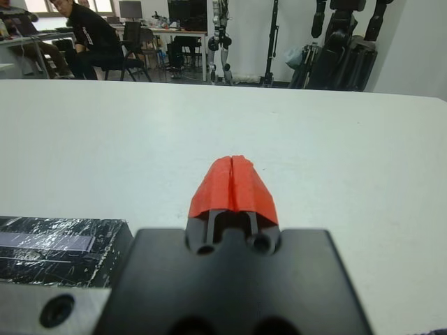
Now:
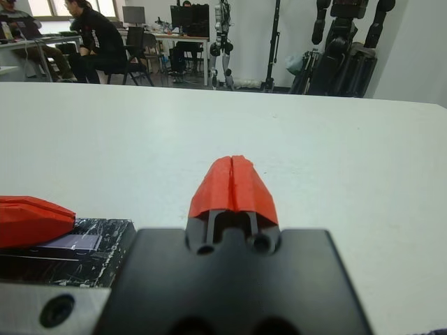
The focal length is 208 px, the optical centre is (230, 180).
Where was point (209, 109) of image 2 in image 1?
[207, 105]
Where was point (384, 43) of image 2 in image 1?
[384, 36]
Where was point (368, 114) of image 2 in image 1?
[368, 109]
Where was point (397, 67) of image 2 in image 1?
[398, 60]
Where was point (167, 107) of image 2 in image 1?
[164, 103]
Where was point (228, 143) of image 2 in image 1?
[226, 140]
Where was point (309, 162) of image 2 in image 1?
[309, 158]
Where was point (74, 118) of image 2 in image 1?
[70, 116]
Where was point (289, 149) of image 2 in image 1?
[288, 145]
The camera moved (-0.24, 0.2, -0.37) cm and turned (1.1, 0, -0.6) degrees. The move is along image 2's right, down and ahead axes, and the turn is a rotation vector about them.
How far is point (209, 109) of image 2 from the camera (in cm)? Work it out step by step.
In image 1: (207, 105)
Lens distortion: small
With the camera's turn undone = (207, 105) rotated by (-1.1, 0, 0.6) degrees = (208, 109)
Disparity in x = 208 - 209 = -1 px, too small to triangulate
Estimated depth ~ 45.2 cm
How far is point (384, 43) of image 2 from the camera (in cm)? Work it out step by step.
In image 1: (384, 36)
Lens distortion: small
With the camera's turn undone = (384, 36) rotated by (-1.1, 0, 0.6) degrees = (383, 43)
Disparity in x = 383 - 384 = -1 px, too small to triangulate
Estimated depth ~ 196.3 cm
